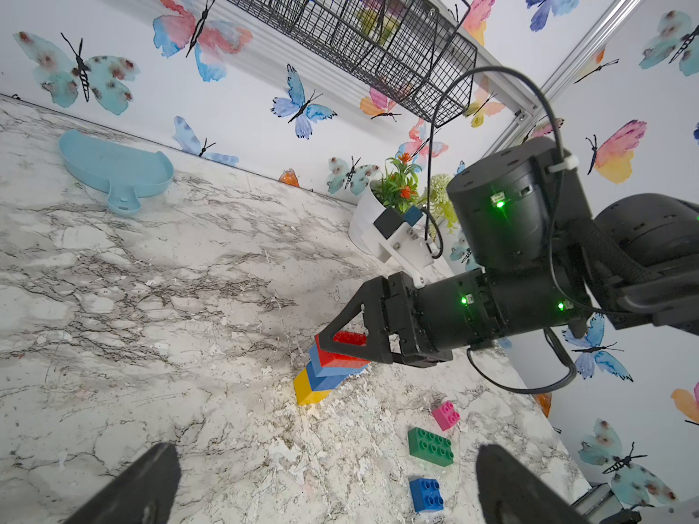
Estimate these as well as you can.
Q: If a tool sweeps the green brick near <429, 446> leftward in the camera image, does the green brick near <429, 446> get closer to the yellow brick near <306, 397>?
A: Yes
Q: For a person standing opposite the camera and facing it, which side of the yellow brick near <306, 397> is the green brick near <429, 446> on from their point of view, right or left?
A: Left
